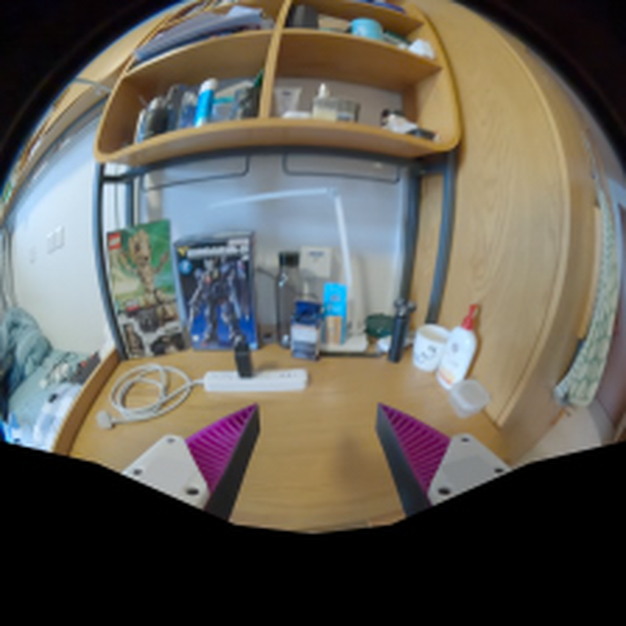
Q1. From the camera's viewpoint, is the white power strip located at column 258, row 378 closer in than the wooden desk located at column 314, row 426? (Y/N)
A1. N

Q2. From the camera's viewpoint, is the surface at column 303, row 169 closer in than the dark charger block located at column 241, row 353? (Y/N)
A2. N

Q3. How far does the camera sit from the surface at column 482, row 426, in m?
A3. 0.375m

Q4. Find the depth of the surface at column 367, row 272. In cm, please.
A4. 77.4cm

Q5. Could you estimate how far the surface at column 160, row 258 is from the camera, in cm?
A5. 51.7cm

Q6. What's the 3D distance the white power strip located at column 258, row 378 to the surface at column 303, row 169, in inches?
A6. 22.3in

